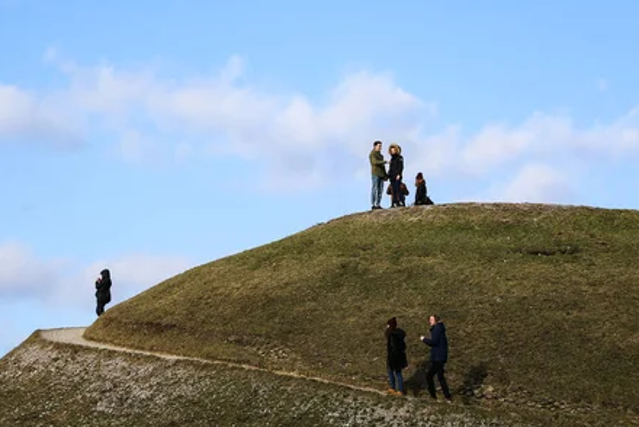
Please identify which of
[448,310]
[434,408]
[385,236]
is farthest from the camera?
[385,236]

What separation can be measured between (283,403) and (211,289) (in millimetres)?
13663

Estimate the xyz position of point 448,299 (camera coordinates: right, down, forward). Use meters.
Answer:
(5.67, 3.81, 47.41)

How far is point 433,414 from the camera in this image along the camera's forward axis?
128ft

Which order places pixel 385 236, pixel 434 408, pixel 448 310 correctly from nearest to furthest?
pixel 434 408
pixel 448 310
pixel 385 236

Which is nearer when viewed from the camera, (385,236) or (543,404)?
(543,404)

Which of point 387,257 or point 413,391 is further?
point 387,257

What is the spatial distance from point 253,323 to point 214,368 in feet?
13.0

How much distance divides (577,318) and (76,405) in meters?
21.2

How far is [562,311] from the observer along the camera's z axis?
4569cm

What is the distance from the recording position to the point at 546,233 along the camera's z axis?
54475 mm

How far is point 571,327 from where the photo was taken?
44389 mm

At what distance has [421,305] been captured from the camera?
155ft

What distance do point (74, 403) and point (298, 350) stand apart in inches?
380

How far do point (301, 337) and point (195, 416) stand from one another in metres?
6.87

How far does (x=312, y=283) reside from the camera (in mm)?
50762

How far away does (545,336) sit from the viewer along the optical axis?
1726 inches

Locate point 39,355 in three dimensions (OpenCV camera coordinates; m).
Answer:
(-13.61, 6.89, 51.99)

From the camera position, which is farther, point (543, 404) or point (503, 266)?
point (503, 266)

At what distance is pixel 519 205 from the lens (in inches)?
2297

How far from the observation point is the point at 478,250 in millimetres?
52209

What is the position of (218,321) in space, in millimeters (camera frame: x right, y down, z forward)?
(-4664, 4997, 49446)

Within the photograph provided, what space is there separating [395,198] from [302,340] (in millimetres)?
16277
